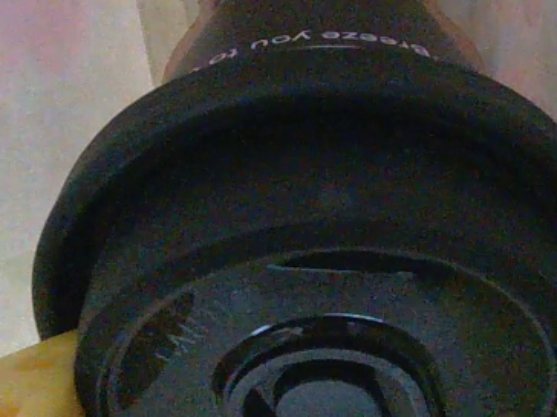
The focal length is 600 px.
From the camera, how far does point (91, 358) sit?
3.06 inches

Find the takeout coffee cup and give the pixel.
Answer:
(323, 40)

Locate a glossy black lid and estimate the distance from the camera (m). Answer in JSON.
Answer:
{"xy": [331, 292], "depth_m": 0.073}

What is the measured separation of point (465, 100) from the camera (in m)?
0.073

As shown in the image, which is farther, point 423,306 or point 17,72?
point 17,72

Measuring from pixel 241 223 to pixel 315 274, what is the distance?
0.011m

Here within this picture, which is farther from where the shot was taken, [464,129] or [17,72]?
[17,72]

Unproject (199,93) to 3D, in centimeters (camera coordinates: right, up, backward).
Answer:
(-1.0, 1.5, -7.7)

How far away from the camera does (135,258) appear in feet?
0.245

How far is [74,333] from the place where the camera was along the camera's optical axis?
95mm

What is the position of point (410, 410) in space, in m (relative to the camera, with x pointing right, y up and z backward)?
(0.017, -0.026, -0.080)

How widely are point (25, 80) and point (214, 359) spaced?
0.649 ft

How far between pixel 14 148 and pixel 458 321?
230 mm

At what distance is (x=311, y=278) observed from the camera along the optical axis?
0.072 m

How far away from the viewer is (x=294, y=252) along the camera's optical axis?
68 millimetres

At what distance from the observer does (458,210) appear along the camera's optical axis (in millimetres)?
69

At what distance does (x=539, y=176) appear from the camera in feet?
0.258
